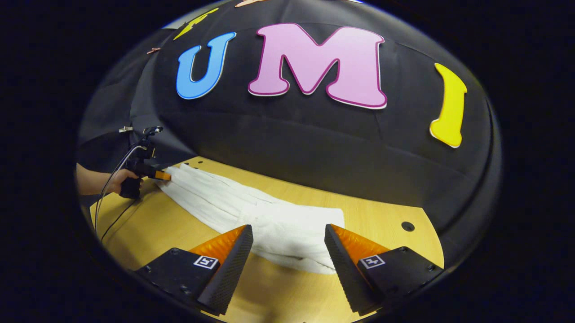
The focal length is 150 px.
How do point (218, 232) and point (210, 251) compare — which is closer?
point (210, 251)

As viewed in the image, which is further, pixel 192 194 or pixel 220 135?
pixel 220 135

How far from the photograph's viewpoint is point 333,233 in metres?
0.122

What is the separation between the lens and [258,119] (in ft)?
1.308

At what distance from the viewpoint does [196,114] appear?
17.99 inches

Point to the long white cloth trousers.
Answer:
(251, 215)

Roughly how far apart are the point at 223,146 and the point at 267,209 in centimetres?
34.0

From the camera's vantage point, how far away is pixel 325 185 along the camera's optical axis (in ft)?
1.557

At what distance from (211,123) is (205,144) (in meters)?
0.138

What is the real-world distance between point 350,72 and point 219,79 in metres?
0.379

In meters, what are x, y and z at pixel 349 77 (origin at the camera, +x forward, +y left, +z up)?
(0.258, -0.145, 0.236)

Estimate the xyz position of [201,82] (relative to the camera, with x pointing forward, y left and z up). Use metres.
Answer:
(0.353, 0.301, 0.327)

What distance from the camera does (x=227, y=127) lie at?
453 millimetres

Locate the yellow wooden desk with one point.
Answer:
(157, 233)

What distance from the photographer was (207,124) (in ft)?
1.544

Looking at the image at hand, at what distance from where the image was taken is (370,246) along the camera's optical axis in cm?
8.6

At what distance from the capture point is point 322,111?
0.329 meters

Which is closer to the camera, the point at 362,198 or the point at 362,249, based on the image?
the point at 362,249

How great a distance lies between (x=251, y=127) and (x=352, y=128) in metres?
0.293
